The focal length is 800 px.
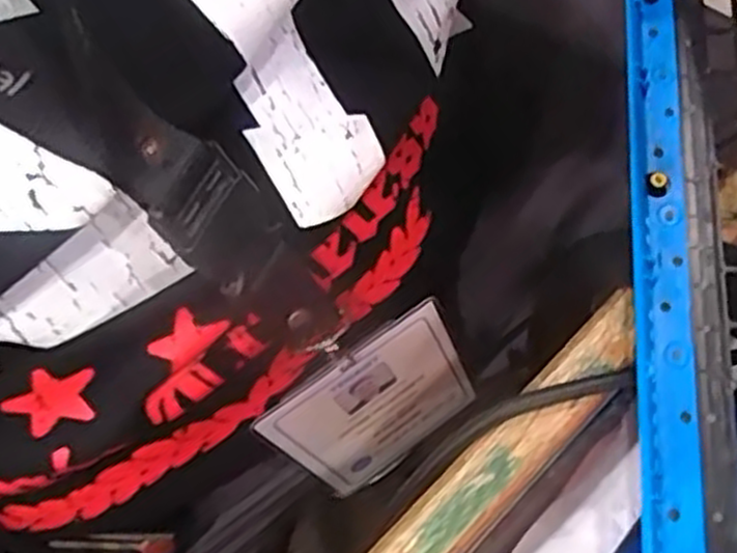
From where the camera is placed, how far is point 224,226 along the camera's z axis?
269 mm

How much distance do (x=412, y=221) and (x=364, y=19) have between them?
10.2cm

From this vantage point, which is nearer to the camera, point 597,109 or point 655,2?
point 655,2

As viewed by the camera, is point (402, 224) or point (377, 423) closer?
point (402, 224)

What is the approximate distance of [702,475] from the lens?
0.200 metres

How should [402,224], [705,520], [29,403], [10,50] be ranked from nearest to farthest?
[705,520] < [10,50] < [29,403] < [402,224]

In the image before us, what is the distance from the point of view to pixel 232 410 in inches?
13.57

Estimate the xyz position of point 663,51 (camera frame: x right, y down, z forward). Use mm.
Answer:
(96, -74, 246)

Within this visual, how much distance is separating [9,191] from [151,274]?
0.064 metres

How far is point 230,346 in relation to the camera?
0.314 m

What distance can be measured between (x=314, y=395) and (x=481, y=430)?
153 millimetres

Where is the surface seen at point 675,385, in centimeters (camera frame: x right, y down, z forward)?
(8.3, 3.0, 20.9)

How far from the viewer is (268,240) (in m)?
0.286

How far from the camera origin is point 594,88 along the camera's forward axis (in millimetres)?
429

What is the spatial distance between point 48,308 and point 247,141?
8.4 centimetres

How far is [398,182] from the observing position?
0.334m

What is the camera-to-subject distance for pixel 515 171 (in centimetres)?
42.7

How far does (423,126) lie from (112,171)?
0.139 meters

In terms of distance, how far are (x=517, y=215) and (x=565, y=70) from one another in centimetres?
8.6

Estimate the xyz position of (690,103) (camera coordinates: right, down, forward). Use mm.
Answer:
(103, -55, 240)

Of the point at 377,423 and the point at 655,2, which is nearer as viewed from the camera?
the point at 655,2

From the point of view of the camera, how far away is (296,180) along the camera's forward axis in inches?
11.50

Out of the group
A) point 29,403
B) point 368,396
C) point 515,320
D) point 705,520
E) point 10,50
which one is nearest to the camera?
point 705,520
